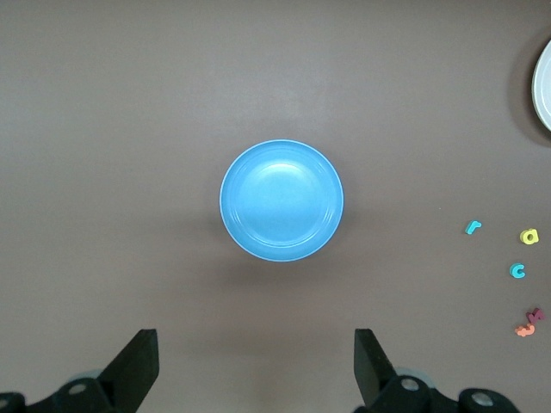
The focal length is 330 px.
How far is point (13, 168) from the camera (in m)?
0.544
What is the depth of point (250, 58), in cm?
51.8
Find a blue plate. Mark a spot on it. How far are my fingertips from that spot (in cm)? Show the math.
Where the fingertips would meet: pixel (257, 336), depth ~ 16.4 cm
Blue plate: pixel (281, 200), depth ~ 55.3 cm
Ahead = object depth - fingertip depth = 55.3 - 16.4 = 38.9 cm
Right of the fingertips ~ 1.7 cm
Down from the fingertips ~ -7.9 cm
Distance = sqrt(ahead**2 + right**2 + down**2) = sqrt(38.9**2 + 1.7**2 + (-7.9)**2) = 39.7 cm
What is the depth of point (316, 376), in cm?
61.5
